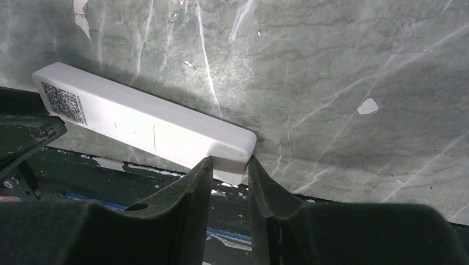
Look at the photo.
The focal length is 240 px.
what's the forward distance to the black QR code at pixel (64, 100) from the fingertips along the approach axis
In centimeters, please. The black QR code at pixel (64, 100) is 3.4 cm ahead.
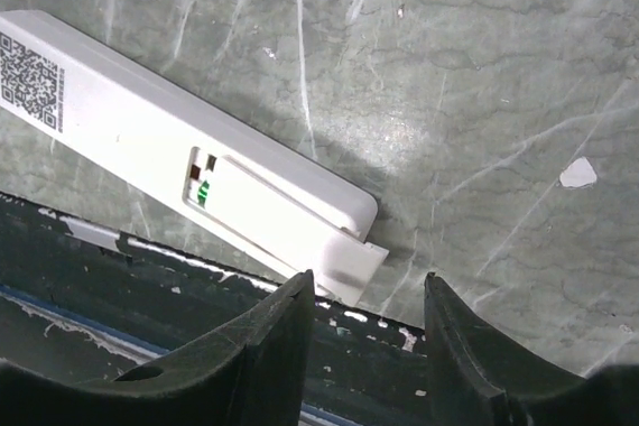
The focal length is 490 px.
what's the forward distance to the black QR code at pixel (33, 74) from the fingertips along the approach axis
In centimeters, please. The black QR code at pixel (33, 74) is 6.5 cm ahead.
